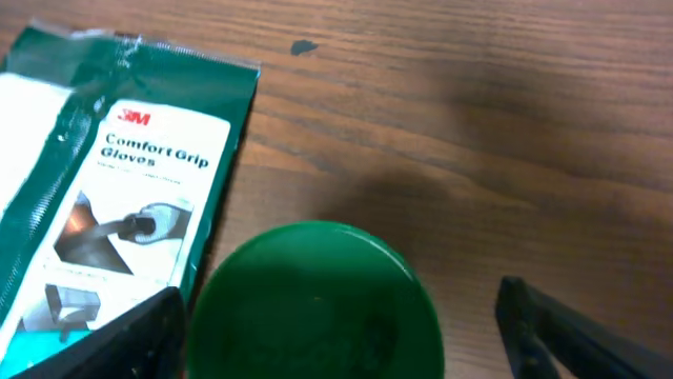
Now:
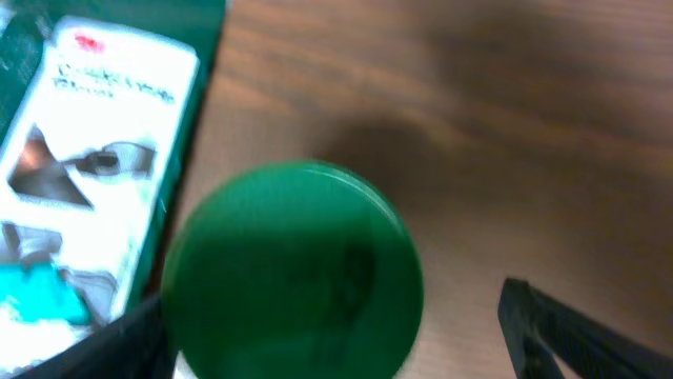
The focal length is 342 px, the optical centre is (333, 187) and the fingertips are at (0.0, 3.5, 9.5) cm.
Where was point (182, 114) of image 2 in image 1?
[215, 178]
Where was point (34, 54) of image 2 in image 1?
[86, 127]
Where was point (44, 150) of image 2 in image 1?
[88, 214]
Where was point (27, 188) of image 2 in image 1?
[71, 252]
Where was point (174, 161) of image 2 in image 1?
[206, 222]
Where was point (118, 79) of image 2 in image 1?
[158, 147]
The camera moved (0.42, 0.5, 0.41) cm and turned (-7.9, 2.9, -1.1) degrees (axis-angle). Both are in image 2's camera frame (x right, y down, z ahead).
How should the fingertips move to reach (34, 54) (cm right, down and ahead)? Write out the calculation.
Match in image 1: (86, 127)
Lens distortion: small
With the camera's turn undone = (86, 127) rotated by (7.9, -2.9, 1.1) degrees = (51, 68)
Shift in x = 51 - 34 = 17 px
Pixels from centre = 51 - 333 = -282 px
Depth = (focal length * move right - pixels from centre * move ahead) / shift = (342 * 0.42 - (-282) * 0.41) / 17 = (143.64 - (-115.62)) / 17 = 259.26 / 17 = 15.3 cm
Right of the camera = (x - centre x) * depth / focal length = (34 - 333) * 15.3 / 342 = -13.4 cm
Down from the camera = (y - centre y) * depth / focal length = (54 - 187) * 15.3 / 342 = -6.0 cm
From the fingertips = (right, down, depth) - fingertips = (-13.4, -6.0, 15.3) - (0.0, 3.5, 9.5) = (-13.4, -9.5, 5.8) cm
Would the fingertips close on that exact spot? no
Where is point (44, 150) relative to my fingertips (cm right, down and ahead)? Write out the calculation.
Match in image 1: (88, 214)
Lens distortion: small
With the camera's turn undone = (88, 214) rotated by (7.9, -2.9, 1.1) degrees = (61, 162)
Shift in x = 61 - 44 = 17 px
Pixels from centre = 61 - 333 = -272 px
Depth = (focal length * move right - pixels from centre * move ahead) / shift = (342 * 0.42 - (-272) * 0.41) / 17 = (143.64 - (-111.52)) / 17 = 255.16 / 17 = 15.0 cm
Right of the camera: about -12.8 cm
Down from the camera: about -1.7 cm
From the fingertips = (right, down, depth) - fingertips = (-12.8, -1.7, 15.0) - (0.0, 3.5, 9.5) = (-12.8, -5.2, 5.5) cm
Would the fingertips close on that exact spot? no
